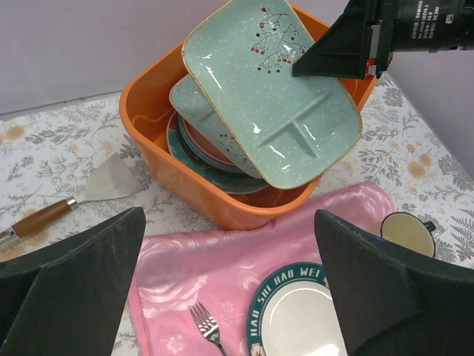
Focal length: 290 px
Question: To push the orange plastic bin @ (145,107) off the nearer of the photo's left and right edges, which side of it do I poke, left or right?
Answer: right

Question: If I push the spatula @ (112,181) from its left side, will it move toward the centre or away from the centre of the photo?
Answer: toward the centre

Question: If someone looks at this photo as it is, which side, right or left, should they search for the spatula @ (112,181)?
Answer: left

